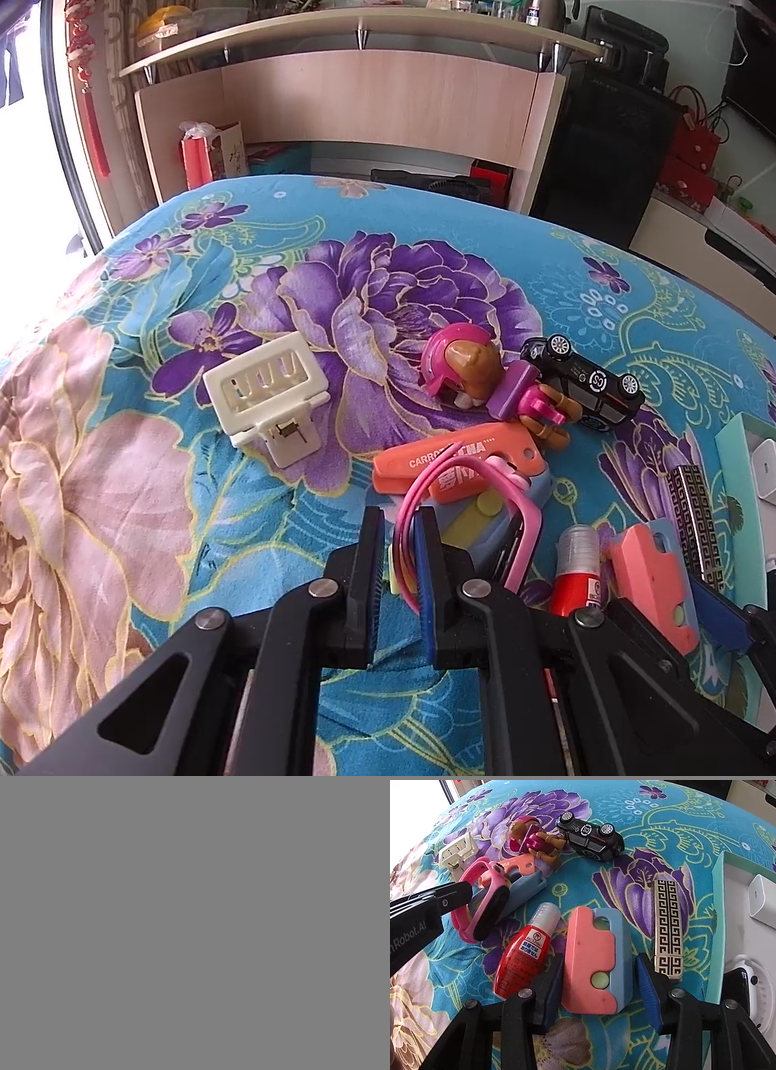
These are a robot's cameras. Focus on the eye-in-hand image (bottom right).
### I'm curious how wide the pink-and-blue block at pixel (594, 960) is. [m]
~0.043 metres

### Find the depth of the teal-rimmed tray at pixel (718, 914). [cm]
~11.5 centimetres

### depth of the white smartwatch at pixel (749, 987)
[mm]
~74 millimetres

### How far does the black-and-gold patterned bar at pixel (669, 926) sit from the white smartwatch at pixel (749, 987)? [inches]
~2.8 inches

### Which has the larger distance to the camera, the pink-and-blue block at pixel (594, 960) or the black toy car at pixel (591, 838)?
the black toy car

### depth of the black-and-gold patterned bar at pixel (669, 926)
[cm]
~12.3 centimetres

